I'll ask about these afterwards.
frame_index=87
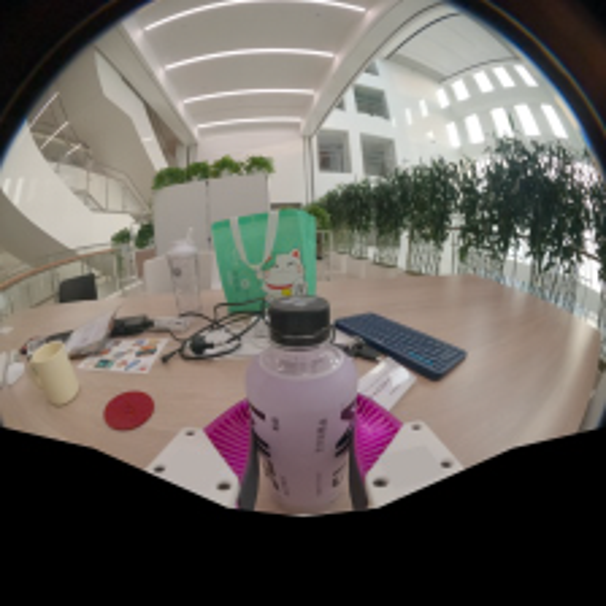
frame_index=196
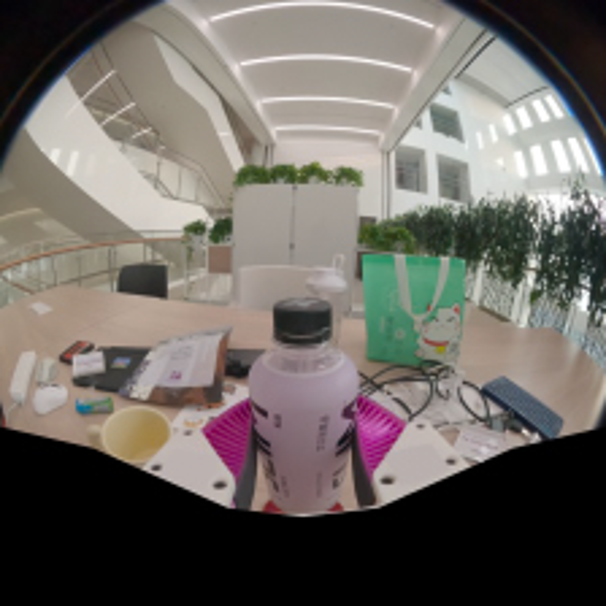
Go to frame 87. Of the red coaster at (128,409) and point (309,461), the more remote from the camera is the red coaster at (128,409).
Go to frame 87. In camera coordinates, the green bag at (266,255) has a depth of 57 centimeters.
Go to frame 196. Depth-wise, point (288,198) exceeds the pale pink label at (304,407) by 255 centimeters.
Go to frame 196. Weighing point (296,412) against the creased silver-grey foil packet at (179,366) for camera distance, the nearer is point (296,412).
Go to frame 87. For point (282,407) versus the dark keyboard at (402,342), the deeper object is the dark keyboard at (402,342).
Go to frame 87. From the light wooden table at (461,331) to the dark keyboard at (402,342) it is 19 centimeters.
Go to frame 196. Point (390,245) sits 275 centimeters from the camera.
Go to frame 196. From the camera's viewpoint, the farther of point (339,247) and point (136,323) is point (339,247).
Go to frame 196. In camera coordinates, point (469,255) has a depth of 277 centimeters.
